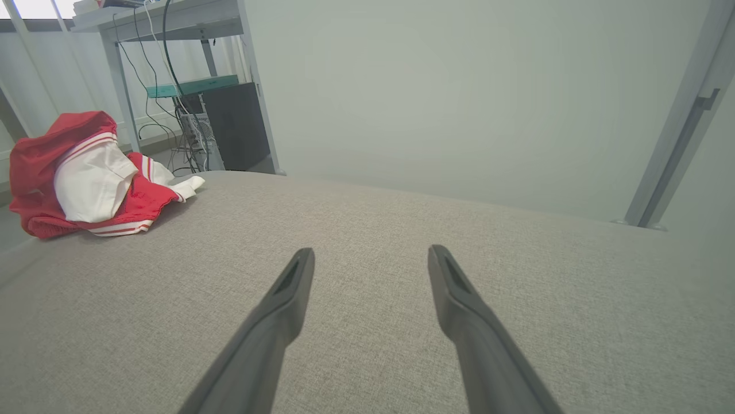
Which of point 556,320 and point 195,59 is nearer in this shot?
point 556,320

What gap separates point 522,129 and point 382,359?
60.2 cm

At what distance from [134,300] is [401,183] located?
651 mm

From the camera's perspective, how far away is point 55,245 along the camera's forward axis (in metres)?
0.375

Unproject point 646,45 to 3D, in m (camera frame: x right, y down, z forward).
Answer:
(0.477, -0.318, 0.454)

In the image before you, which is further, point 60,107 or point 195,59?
point 195,59

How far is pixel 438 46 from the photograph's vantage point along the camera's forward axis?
59.6 cm

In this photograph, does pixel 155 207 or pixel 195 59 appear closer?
pixel 155 207

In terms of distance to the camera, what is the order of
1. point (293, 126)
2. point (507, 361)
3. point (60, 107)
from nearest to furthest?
point (507, 361)
point (293, 126)
point (60, 107)

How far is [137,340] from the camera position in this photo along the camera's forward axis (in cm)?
23.1

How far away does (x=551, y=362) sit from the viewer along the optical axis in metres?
0.188

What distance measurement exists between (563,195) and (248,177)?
0.683 m

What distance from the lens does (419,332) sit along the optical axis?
21.4 centimetres

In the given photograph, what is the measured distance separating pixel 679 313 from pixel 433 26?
624 millimetres

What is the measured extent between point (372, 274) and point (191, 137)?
168.0cm

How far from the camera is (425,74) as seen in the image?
633 millimetres

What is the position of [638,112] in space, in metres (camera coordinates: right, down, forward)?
(0.502, -0.221, 0.502)

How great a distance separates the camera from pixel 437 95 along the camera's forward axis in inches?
25.35

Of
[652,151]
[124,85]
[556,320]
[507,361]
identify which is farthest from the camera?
[124,85]

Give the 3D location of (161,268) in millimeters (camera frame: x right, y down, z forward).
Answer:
(-224, 40, 304)

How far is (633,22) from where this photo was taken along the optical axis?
44.8 centimetres

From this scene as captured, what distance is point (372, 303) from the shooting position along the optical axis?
0.791 feet

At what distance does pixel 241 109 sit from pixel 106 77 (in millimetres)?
1320
